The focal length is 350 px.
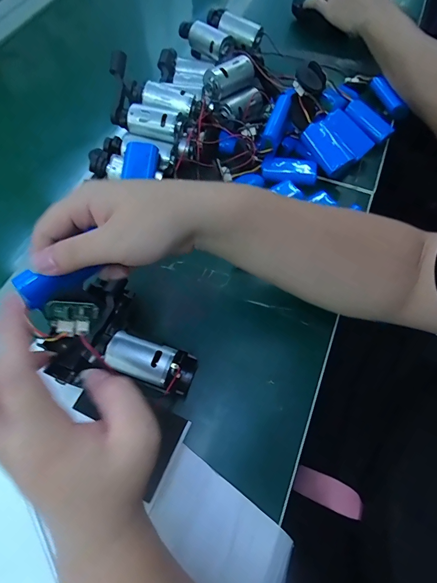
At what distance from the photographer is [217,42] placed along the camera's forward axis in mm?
494

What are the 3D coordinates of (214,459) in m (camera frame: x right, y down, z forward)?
(-0.003, 0.143, 0.299)

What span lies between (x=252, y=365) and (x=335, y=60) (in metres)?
0.521

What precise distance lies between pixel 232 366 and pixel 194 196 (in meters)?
0.172

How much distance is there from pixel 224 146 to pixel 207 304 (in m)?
0.217

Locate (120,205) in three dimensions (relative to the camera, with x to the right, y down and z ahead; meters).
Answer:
(-0.065, -0.057, 0.235)

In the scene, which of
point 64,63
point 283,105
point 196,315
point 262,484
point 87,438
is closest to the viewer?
point 87,438

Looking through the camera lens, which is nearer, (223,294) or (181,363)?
(181,363)

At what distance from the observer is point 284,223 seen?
0.966 ft

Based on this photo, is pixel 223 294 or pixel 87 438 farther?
pixel 223 294

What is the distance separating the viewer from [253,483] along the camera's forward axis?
0.962 ft

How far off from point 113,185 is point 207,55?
1.250 ft

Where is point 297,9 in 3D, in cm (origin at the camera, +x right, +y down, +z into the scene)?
(13.6, -48.3, 60.2)

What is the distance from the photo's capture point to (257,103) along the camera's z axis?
17.99 inches

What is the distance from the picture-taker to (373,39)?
0.522 metres

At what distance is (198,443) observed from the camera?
12.01 inches

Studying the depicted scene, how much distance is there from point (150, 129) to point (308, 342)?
298mm

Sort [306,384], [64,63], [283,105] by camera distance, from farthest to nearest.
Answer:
[64,63] → [283,105] → [306,384]

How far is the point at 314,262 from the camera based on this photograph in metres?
0.309

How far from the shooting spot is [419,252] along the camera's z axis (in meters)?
0.295

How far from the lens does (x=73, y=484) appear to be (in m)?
0.193

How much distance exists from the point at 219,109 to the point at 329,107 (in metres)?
0.146

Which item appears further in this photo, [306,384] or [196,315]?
[196,315]
